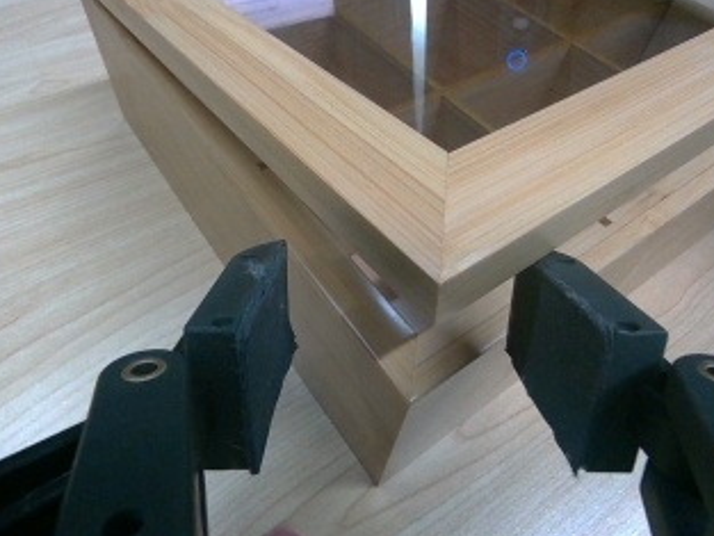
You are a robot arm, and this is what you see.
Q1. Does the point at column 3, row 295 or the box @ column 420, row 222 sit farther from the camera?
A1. point at column 3, row 295

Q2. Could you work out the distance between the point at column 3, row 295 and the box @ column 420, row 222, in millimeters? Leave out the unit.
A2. 192

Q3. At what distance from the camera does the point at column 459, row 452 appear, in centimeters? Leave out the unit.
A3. 17.2

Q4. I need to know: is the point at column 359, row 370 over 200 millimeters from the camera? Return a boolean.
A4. false

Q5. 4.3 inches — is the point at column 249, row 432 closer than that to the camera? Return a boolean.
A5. true

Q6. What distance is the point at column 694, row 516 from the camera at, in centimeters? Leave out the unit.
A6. 6.1

